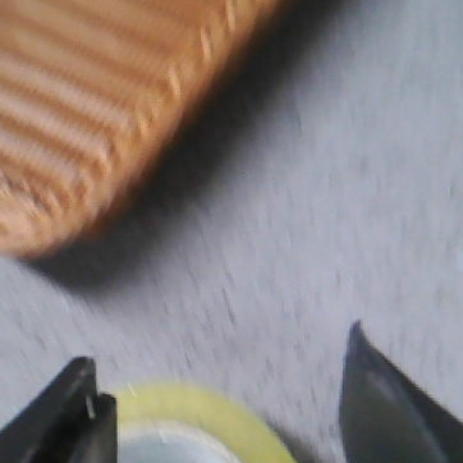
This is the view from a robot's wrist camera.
how far is the brown basket near x=8, y=74 off the gripper line vertically in the hand cam
Give it in cm.
Answer: Target offset 2.0 centimetres up.
Does aligning the hand with the brown basket near x=8, y=74 involve moving right? Write 1 for yes and 0 for no.
Answer: 0
How far ahead, along the approach direction, is the brown basket near x=8, y=74 from the gripper fingers? Give it in cm.
Answer: The brown basket near x=8, y=74: 31.2 centimetres.
